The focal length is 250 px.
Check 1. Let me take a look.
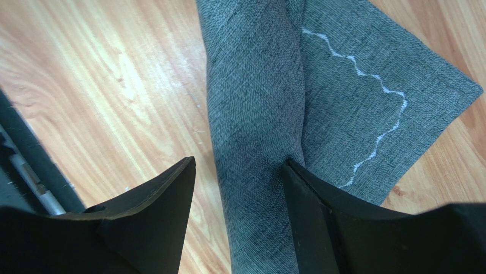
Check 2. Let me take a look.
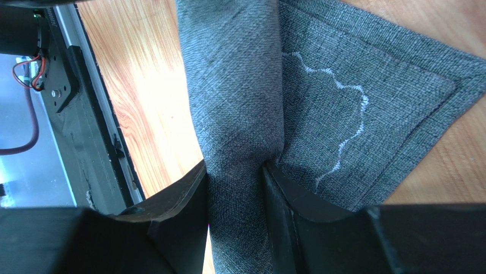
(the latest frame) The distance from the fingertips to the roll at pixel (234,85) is 2.1 inches.
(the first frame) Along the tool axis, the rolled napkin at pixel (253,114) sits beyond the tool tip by 0.3 inches.
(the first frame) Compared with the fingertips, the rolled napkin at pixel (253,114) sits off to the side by 0.3 inches to the right.
